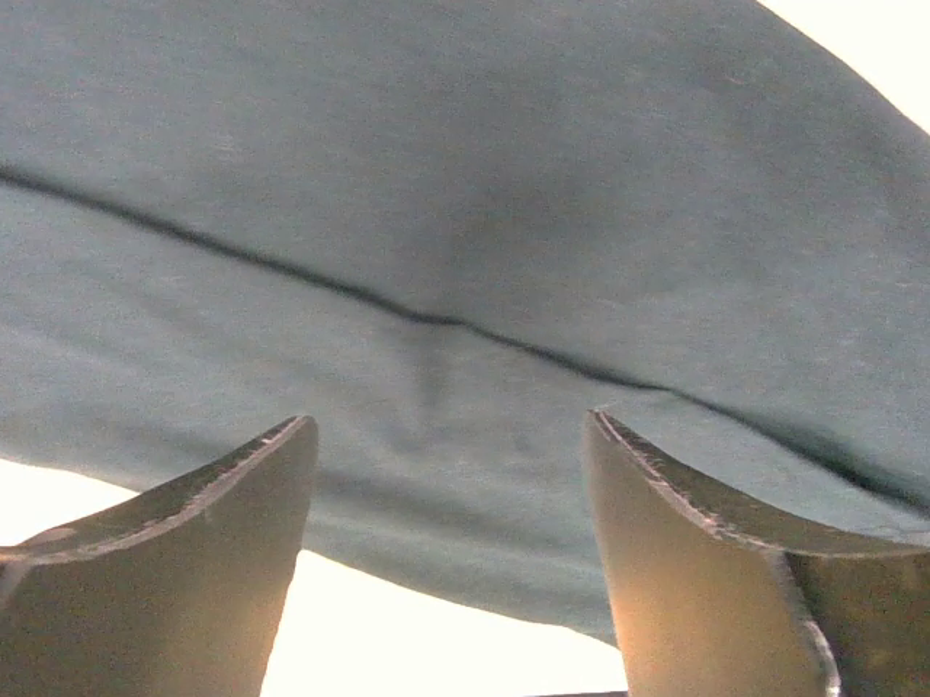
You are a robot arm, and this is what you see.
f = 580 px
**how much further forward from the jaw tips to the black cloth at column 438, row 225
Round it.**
About 6 centimeters.

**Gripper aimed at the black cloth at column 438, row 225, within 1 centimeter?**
No.

